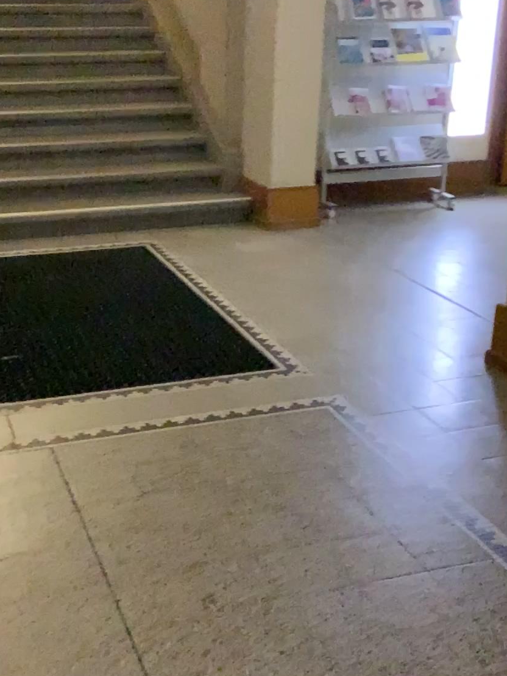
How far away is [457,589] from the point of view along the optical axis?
2478 mm

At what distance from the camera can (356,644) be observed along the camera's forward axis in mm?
2259

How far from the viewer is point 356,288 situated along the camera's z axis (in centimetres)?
484

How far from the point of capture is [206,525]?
8.89 feet

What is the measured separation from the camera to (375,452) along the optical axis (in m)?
3.17

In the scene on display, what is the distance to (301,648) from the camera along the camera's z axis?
7.33 ft

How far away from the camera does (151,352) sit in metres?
3.95

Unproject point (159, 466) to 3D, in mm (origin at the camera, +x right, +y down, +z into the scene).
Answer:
(-294, 404, 3033)

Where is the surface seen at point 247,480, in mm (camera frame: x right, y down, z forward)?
(-21, 435, 2969)

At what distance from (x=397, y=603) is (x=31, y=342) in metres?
2.14

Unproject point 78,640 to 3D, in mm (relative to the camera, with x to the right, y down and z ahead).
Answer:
(-408, 702, 2228)

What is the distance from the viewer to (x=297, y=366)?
3859 mm

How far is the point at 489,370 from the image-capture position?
3809 millimetres
